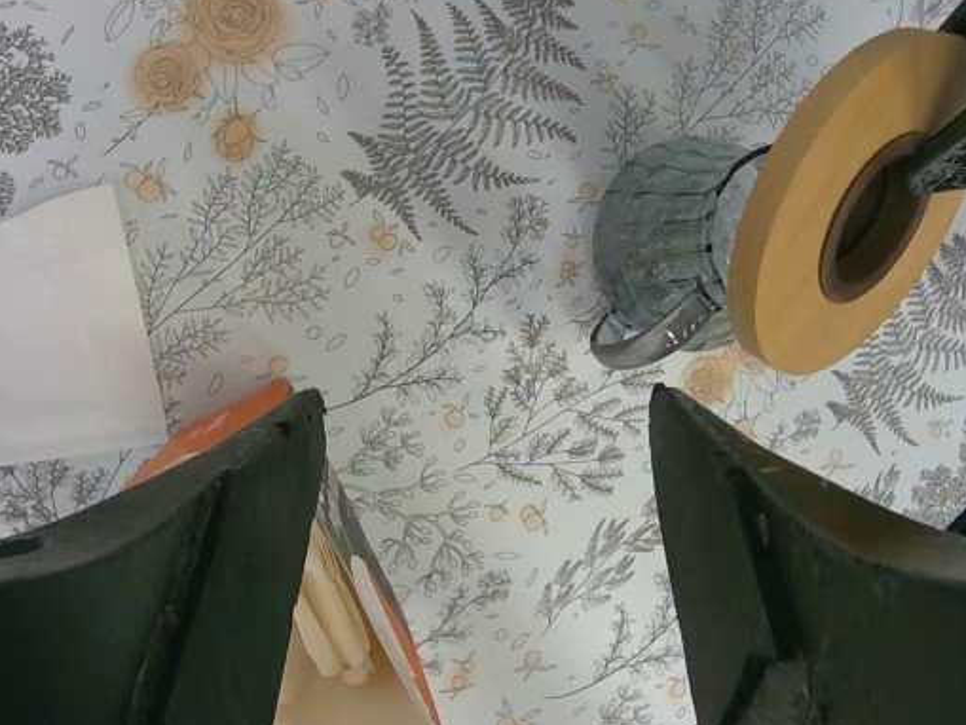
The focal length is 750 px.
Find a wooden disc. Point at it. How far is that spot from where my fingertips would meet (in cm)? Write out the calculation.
Where the fingertips would meet: pixel (485, 410), depth: about 14.9 cm
Wooden disc: pixel (835, 241), depth: about 23.5 cm
Forward = object depth - fingertip depth = 23.5 - 14.9 = 8.6 cm
Right of the fingertips: about 11.0 cm
Down from the fingertips: about -4.2 cm
Distance = sqrt(forward^2 + right^2 + down^2) = sqrt(8.6^2 + 11.0^2 + (-4.2)^2) = 14.6 cm
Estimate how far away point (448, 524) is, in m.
0.38
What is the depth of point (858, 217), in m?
0.25
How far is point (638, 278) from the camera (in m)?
0.35
